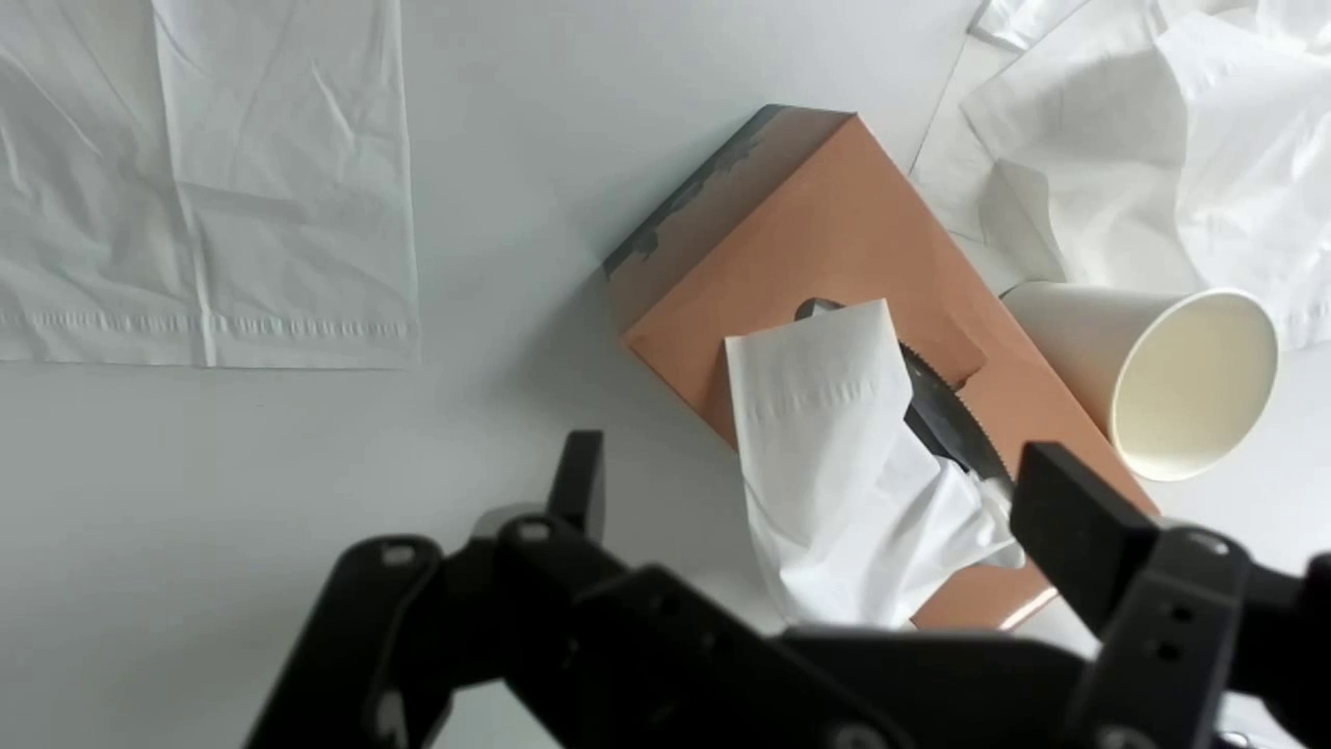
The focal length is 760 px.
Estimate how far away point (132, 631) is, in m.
0.432
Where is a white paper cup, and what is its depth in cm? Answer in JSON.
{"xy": [1196, 385], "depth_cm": 35.8}
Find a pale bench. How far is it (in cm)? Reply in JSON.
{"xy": [499, 147], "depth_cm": 36.4}
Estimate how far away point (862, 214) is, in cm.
27.2
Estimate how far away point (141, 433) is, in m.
0.392
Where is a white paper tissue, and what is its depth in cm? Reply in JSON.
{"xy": [832, 458], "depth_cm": 25.8}
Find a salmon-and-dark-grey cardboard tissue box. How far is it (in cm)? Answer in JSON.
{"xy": [812, 228], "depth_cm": 27.1}
